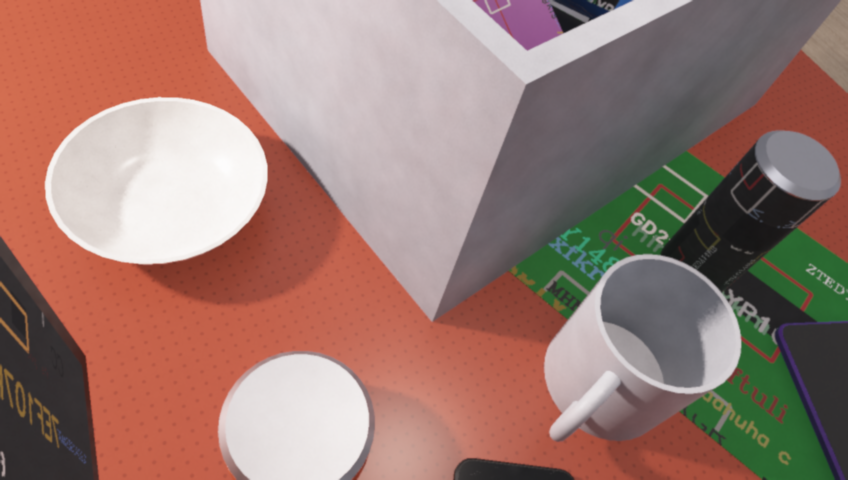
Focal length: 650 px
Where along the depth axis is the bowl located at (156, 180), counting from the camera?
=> 462 mm
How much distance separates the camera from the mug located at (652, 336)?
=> 442 mm
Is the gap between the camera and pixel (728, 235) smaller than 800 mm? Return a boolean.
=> true
